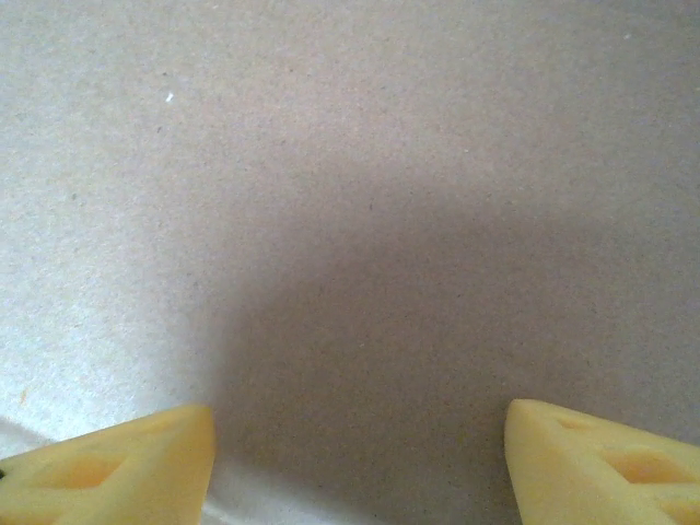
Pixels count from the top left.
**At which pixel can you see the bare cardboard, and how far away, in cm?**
(361, 197), 10.4 cm

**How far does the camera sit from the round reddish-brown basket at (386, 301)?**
I can't find the round reddish-brown basket in this picture.

